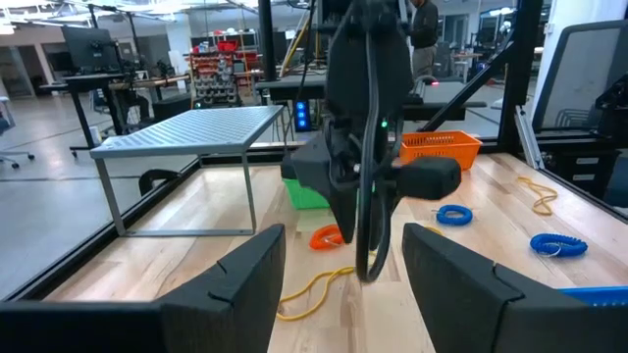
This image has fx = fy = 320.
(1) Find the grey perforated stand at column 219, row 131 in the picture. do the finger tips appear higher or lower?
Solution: The finger tips are lower in the picture.
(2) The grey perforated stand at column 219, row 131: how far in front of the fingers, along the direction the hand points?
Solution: That'd be 373 mm.
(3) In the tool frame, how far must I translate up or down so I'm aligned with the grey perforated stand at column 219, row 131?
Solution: Go 39 mm down.
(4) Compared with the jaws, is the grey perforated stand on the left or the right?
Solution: I'd say left.
